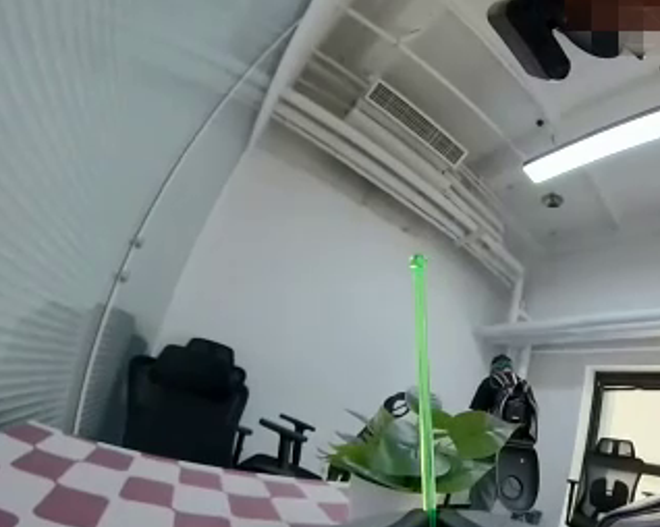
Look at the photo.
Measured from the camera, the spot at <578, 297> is 2.437 m away.
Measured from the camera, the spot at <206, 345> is 1.999 m away.
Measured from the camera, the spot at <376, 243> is 2.845 m away.
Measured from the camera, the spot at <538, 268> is 3.054 m away.
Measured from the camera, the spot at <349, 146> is 2.494 m away.
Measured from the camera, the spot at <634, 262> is 2.071 m away.
